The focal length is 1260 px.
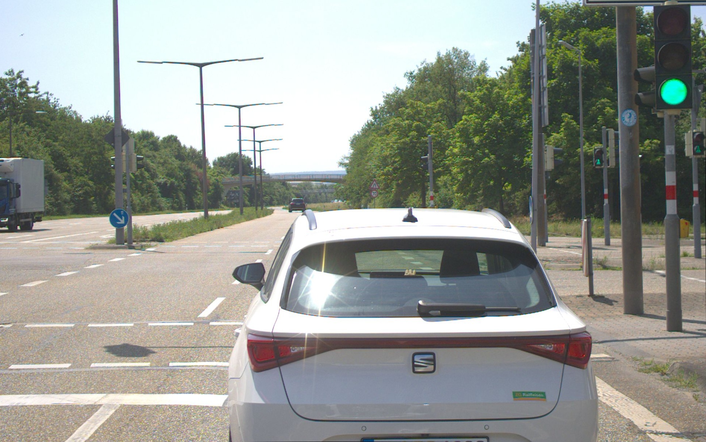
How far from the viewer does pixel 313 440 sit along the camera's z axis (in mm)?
4993

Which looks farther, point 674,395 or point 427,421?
point 674,395

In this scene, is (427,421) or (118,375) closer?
(427,421)

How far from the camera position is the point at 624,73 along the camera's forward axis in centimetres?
6353

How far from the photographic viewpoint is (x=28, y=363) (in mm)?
11531

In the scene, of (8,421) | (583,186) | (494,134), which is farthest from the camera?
(494,134)

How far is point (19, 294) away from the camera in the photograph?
64.7 feet

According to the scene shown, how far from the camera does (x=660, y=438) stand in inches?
312

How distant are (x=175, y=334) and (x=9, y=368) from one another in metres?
2.98

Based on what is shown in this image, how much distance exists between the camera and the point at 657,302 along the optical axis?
16.4 m

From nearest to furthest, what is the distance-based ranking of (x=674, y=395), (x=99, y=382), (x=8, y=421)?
(x=8, y=421) → (x=674, y=395) → (x=99, y=382)

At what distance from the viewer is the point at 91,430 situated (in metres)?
8.21

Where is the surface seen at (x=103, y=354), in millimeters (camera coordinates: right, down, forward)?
(-2391, 1324, 12172)

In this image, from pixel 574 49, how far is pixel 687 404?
51.3 meters

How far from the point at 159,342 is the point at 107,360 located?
1536 mm

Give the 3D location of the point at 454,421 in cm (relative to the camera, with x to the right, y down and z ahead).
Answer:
(41, 80, 496)

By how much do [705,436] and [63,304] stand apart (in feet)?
38.8

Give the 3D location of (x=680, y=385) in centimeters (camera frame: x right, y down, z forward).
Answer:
(264, 134, 1009)

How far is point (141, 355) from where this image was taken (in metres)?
12.2

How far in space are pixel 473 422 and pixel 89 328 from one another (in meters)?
10.4

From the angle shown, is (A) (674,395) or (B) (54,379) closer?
(A) (674,395)

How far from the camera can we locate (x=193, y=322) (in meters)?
15.4

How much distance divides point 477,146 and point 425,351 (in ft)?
191
